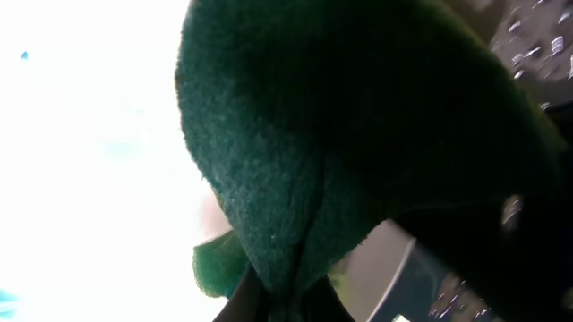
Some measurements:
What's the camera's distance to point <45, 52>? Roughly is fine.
About 8 centimetres.
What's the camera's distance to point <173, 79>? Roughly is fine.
About 9 centimetres.
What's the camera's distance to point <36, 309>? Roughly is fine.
About 10 centimetres.
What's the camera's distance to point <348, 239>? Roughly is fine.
About 8 centimetres.
